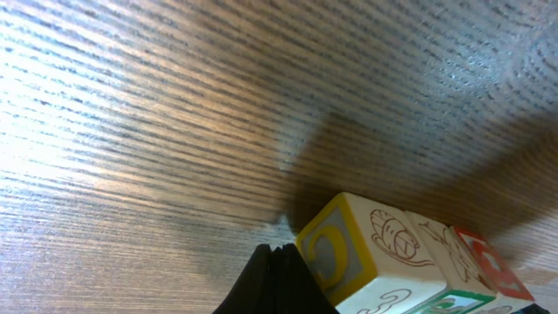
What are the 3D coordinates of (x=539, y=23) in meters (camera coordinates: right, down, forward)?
(0.061, -0.032, 0.067)

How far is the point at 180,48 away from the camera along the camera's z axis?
0.058 metres

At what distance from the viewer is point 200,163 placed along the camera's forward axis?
0.079m

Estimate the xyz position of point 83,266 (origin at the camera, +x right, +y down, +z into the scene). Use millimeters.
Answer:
(-71, 39, 101)

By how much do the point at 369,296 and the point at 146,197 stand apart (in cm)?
7.1

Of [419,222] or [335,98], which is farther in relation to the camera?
[419,222]

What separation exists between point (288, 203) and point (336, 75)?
46mm

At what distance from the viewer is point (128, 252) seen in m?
0.100

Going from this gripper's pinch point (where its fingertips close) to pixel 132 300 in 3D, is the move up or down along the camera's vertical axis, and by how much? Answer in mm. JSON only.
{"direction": "down", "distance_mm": 28}

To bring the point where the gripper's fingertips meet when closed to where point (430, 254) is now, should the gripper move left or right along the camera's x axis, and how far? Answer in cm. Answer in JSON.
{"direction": "right", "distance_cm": 5.0}

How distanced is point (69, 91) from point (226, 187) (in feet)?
0.149

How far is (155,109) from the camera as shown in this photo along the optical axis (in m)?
0.066

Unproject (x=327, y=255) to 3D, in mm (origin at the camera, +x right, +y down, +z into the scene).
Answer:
(15, 30, 87)

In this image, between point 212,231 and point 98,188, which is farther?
point 212,231

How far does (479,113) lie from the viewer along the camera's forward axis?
82mm

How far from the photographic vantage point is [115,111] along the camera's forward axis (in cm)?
6.5

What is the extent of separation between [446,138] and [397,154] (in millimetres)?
16

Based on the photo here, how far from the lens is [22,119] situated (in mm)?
63

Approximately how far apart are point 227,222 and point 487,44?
90 millimetres

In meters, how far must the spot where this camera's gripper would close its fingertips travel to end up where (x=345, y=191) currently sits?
0.032

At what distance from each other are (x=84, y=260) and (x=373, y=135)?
10.7 centimetres

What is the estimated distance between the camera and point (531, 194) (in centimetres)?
11.5

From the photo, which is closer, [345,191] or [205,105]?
[205,105]

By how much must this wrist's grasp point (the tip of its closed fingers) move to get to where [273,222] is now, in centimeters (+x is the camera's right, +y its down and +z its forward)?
(-0.2, -1.0, 0.6)

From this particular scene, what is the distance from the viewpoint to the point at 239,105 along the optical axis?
6.9 centimetres
